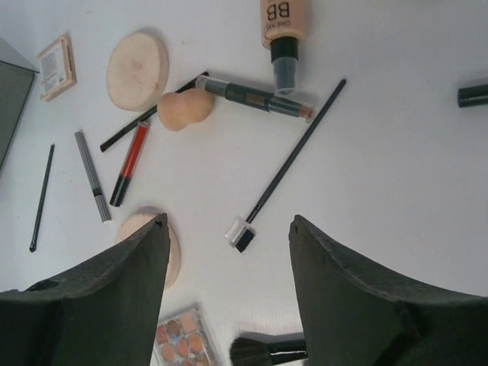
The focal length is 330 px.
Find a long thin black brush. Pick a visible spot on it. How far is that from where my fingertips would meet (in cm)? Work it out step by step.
Where the fingertips would meet: pixel (229, 220), depth ≈ 14.9 cm
Long thin black brush: pixel (240, 235), depth ≈ 30.8 cm
Ahead = object depth − fingertip depth = 30.8 − 14.9 = 15.9 cm
Right of the fingertips ≈ 0.9 cm
Down from the fingertips ≈ 3.3 cm
Straight-line distance = √(ahead² + right² + down²) = √(15.9² + 0.9² + 3.3²) = 16.3 cm
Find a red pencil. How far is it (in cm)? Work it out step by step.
Location: (123, 181)
Edges: (114, 206), (145, 119)
Span in the image = √((145 − 114)² + (206 − 119)²) = 92 px
True span ≈ 10.9 cm
Depth = focal length × true span / span in the image = 330 × 10.9 / 92 = 39.1 cm
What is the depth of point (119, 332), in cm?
8.2
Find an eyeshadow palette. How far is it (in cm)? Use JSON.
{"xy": [184, 348], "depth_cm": 33.6}
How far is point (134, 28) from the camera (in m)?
0.392
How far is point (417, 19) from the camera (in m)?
0.240
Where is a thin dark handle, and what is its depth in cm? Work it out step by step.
Location: (343, 81)
Edges: (248, 222), (344, 79)
Span in the image = √((344 − 248)² + (222 − 79)²) = 172 px
True span ≈ 14.7 cm
Depth = focal length × true span / span in the image = 330 × 14.7 / 172 = 28.2 cm
